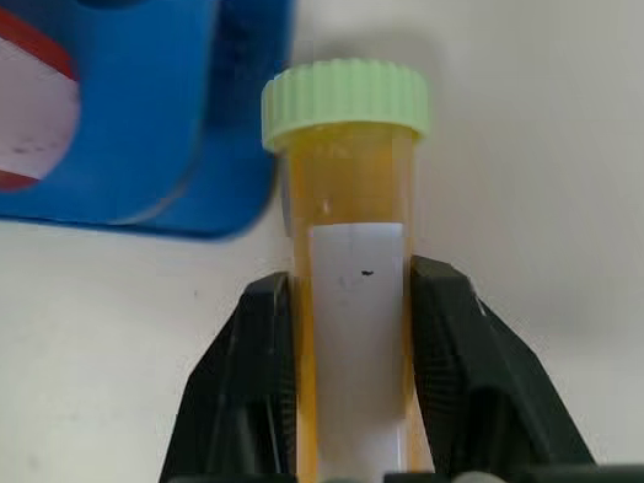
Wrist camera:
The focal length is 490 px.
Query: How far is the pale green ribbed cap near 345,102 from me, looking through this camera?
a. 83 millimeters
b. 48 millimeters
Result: a
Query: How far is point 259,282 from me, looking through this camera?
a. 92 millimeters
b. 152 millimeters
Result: a
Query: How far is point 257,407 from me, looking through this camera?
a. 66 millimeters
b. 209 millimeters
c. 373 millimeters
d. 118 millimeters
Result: a
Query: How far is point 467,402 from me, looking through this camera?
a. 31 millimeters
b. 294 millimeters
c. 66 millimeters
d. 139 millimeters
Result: c
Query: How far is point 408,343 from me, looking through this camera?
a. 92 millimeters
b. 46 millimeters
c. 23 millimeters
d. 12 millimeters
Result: a
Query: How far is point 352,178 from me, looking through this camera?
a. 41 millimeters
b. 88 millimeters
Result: b
